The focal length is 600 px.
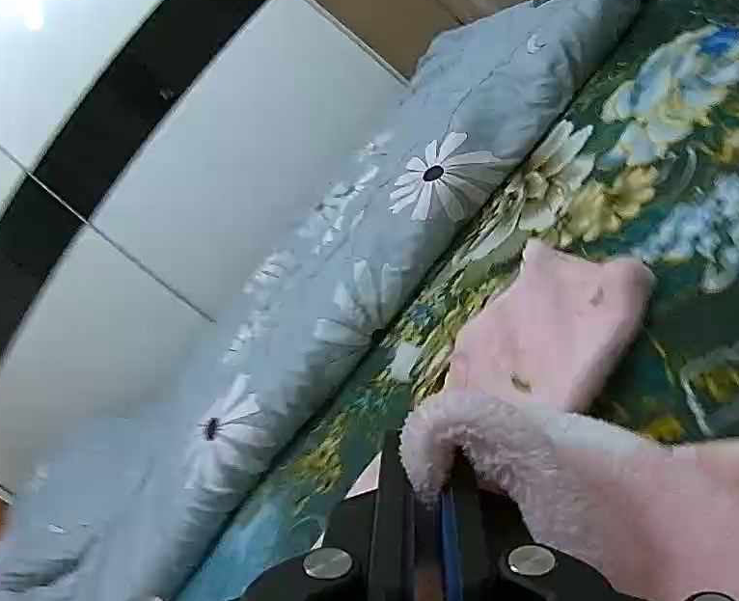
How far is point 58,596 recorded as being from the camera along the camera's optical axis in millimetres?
981

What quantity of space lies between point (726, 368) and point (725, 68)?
0.307m

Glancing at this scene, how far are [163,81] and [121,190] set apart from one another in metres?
0.380

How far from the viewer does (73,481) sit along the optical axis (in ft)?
4.480

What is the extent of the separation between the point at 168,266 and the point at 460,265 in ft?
4.778

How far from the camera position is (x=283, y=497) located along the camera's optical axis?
663mm

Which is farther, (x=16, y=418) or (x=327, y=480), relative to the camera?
(x=16, y=418)

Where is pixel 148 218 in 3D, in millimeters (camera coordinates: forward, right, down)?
(1840, -731, -266)

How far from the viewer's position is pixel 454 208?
68.6 centimetres

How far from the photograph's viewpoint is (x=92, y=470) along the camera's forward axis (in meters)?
1.417

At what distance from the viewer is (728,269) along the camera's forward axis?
314mm

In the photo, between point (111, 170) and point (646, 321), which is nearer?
point (646, 321)

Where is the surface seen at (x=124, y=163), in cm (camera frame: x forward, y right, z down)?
(178.3, -80.5, -44.2)

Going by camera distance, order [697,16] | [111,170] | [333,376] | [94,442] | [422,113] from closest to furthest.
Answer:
[697,16] < [333,376] < [422,113] < [94,442] < [111,170]

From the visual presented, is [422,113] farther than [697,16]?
Yes

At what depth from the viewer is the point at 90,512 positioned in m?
1.220

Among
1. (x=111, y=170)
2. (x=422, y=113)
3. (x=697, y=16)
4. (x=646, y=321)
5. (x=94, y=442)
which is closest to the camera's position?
(x=646, y=321)

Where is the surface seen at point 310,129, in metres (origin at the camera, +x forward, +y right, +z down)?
(1.888, -0.200, -0.560)

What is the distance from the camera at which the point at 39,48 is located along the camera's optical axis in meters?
1.623

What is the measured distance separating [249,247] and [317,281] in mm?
1184

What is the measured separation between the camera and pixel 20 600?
96.9cm

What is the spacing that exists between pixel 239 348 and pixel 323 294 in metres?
0.333

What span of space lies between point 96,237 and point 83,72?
21.72 inches
